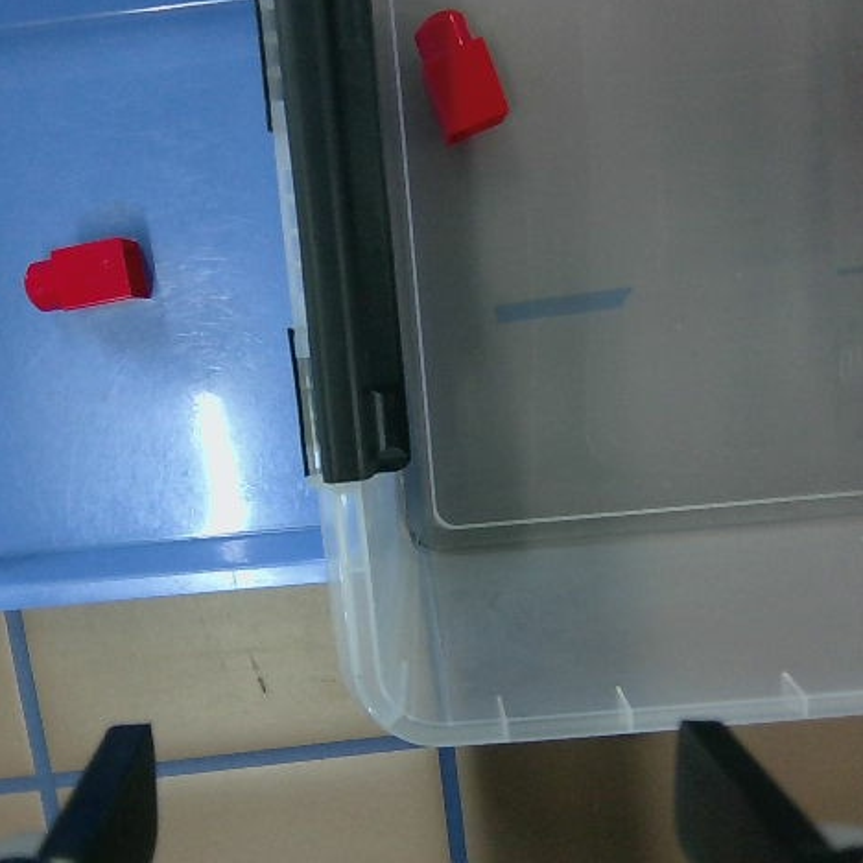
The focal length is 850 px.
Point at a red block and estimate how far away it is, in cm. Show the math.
Pixel: (89, 273)
Opposite edges: (24, 284), (144, 265)
Size in the image = sqrt((144 - 24)**2 + (284 - 265)**2) = 121 px
Real size ~ 6.1 cm
Depth = focal length * real size / size in the image = 850 * 6.1 / 121 = 42.9 cm
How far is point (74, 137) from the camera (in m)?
0.456
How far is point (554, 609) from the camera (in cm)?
40.1
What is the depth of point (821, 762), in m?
0.491
